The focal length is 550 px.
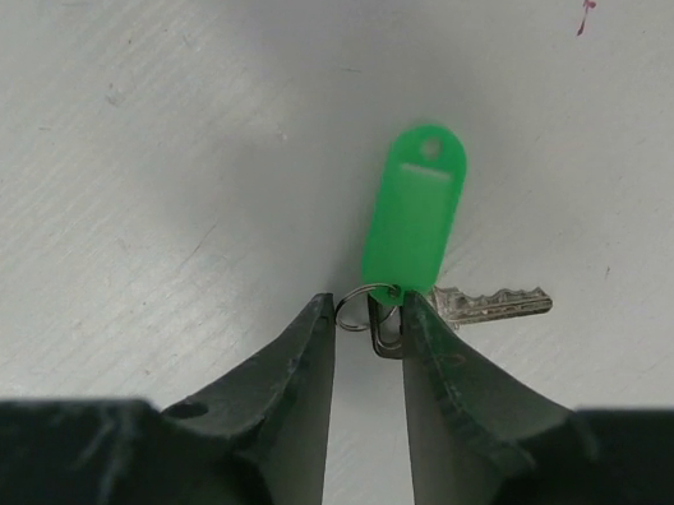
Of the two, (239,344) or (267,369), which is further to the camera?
(239,344)

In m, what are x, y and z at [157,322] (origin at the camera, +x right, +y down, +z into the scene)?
(-0.049, 0.019, 0.154)

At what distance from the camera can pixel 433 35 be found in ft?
0.45

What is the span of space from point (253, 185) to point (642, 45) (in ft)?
0.36

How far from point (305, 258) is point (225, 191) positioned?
2.8cm

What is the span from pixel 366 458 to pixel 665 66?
0.14m

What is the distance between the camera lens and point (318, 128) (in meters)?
0.14

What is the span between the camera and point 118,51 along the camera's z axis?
0.444ft

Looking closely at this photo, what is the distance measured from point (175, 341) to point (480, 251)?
0.290ft

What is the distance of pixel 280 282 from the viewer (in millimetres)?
153

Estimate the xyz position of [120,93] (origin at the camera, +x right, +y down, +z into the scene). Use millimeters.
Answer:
(-53, -39, 138)

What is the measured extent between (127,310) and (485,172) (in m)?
0.10

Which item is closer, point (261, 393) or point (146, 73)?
point (261, 393)

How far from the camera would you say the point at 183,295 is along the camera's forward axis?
0.15 meters

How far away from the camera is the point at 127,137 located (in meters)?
0.14

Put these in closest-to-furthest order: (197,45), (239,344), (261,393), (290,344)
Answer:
1. (261,393)
2. (290,344)
3. (197,45)
4. (239,344)

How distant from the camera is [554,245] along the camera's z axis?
0.503ft

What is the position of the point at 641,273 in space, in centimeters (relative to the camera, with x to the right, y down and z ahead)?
(9.0, 0.6, 15.7)

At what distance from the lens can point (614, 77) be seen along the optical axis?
141 mm

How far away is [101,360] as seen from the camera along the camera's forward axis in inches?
6.16

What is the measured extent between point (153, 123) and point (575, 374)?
0.459 ft

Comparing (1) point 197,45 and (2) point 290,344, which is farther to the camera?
(1) point 197,45

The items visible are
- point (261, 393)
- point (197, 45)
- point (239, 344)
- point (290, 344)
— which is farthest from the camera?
point (239, 344)
